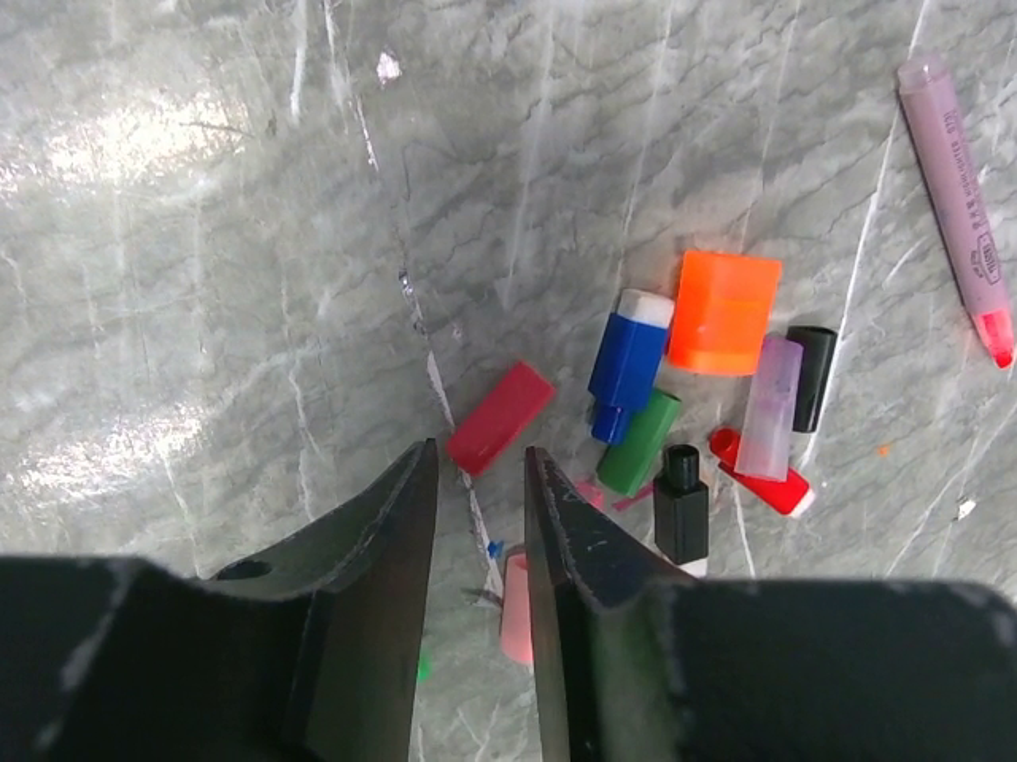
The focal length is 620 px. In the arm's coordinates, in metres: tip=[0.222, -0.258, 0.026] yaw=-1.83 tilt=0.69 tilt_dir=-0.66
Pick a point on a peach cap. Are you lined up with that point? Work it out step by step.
Peach cap: at (725, 289)
Where the gripper would land if it went straight down: (472, 446)
Offset right in the image ≈ 0.063 m
Offset up in the image ≈ 0.038 m
Image right, in the arm's axes = (cos(yaw), sin(yaw)) = (cos(-1.83), sin(-1.83)) = (-0.256, -0.967)
Image up, in the arm's axes = (-sin(yaw), cos(yaw)) = (0.967, -0.256)
Move = offset right * image right + offset up * image up = 0.063 * (-0.256, -0.967) + 0.038 * (0.967, -0.256) = (0.021, -0.071) m
Target = tip + move = (0.222, -0.258) + (0.021, -0.071) = (0.243, -0.329) m
Length of the move = sqrt(0.021^2 + (-0.071)^2) = 0.074 m
Lined up (within 0.02 m)? 0.074 >= 0.02, so no
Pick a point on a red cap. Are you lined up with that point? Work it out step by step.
Red cap: at (792, 496)
Where the gripper would land if it went straight down: (472, 446)
Offset right in the image ≈ 0.097 m
Offset up in the image ≈ -0.023 m
Image right, in the arm's axes = (cos(yaw), sin(yaw)) = (cos(-1.83), sin(-1.83)) = (-0.256, -0.967)
Image up, in the arm's axes = (-sin(yaw), cos(yaw)) = (0.967, -0.256)
Move = offset right * image right + offset up * image up = 0.097 * (-0.256, -0.967) + (-0.023) * (0.967, -0.256) = (-0.047, -0.088) m
Target = tip + move = (0.222, -0.258) + (-0.047, -0.088) = (0.175, -0.346) m
Length of the move = sqrt((-0.047)^2 + (-0.088)^2) = 0.100 m
Lined up (within 0.02 m)? 0.100 >= 0.02, so no
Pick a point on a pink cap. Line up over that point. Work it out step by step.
Pink cap: at (517, 643)
Where the gripper would land if it went straight down: (472, 446)
Offset right in the image ≈ 0.014 m
Offset up in the image ≈ -0.063 m
Image right, in the arm's axes = (cos(yaw), sin(yaw)) = (cos(-1.83), sin(-1.83)) = (-0.256, -0.967)
Image up, in the arm's axes = (-sin(yaw), cos(yaw)) = (0.967, -0.256)
Move = offset right * image right + offset up * image up = 0.014 * (-0.256, -0.967) + (-0.063) * (0.967, -0.256) = (-0.065, 0.003) m
Target = tip + move = (0.222, -0.258) + (-0.065, 0.003) = (0.157, -0.255) m
Length of the move = sqrt((-0.065)^2 + 0.003^2) = 0.065 m
Lined up already (within 0.02 m)? 0.065 >= 0.02, so no
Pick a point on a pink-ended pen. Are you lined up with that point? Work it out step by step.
Pink-ended pen: at (927, 86)
Where the gripper would land if it went straight down: (472, 446)
Offset right in the image ≈ 0.127 m
Offset up in the image ≈ 0.093 m
Image right, in the arm's axes = (cos(yaw), sin(yaw)) = (cos(-1.83), sin(-1.83)) = (-0.256, -0.967)
Image up, in the arm's axes = (-sin(yaw), cos(yaw)) = (0.967, -0.256)
Move = offset right * image right + offset up * image up = 0.127 * (-0.256, -0.967) + 0.093 * (0.967, -0.256) = (0.057, -0.147) m
Target = tip + move = (0.222, -0.258) + (0.057, -0.147) = (0.279, -0.405) m
Length of the move = sqrt(0.057^2 + (-0.147)^2) = 0.158 m
Lined up (within 0.02 m)? 0.158 >= 0.02, so no
